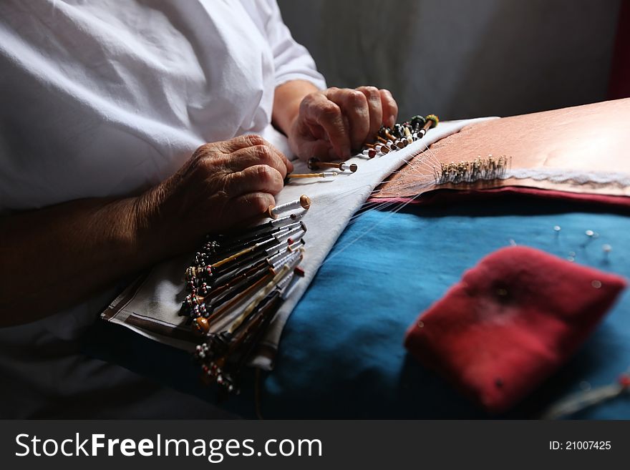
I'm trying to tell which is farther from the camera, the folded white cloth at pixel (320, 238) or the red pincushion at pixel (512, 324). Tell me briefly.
The more distant is the folded white cloth.

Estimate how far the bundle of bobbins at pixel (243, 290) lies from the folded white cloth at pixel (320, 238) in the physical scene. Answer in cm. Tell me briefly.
~6.8 cm

